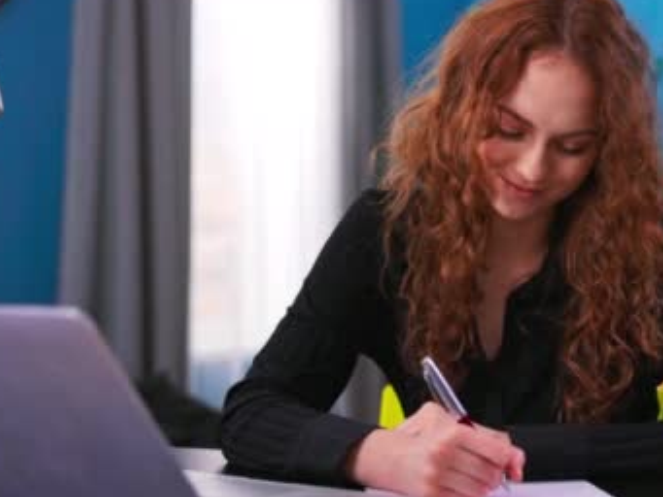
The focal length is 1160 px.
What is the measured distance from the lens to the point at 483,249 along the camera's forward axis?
1.47 meters

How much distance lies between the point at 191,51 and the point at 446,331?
215 centimetres

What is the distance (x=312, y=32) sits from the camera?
4.05 meters

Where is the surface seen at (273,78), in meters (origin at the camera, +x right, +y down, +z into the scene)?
(-0.19, -0.56, 3.85)

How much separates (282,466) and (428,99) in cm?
58

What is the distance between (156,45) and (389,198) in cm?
189

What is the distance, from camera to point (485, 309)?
150 cm

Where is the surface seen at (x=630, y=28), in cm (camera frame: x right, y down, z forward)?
(38, -28, 144)

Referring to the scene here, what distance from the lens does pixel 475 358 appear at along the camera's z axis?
1.47 meters

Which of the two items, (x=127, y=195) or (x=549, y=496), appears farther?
(x=127, y=195)

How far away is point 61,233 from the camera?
319cm

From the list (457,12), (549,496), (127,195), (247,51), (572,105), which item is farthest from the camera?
(457,12)

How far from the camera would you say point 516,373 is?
147cm

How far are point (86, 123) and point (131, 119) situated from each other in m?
0.13

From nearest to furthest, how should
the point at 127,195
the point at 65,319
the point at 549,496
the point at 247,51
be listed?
the point at 65,319, the point at 549,496, the point at 127,195, the point at 247,51

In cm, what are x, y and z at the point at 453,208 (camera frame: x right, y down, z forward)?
(16, -5, 146)

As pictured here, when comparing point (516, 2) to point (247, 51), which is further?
point (247, 51)

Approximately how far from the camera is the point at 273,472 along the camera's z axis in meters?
1.15

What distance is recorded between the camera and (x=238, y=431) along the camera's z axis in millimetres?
1207

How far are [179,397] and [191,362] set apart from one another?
467 millimetres

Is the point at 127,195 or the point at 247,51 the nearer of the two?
the point at 127,195

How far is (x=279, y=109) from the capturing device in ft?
12.7

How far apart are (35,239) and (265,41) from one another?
1083 millimetres
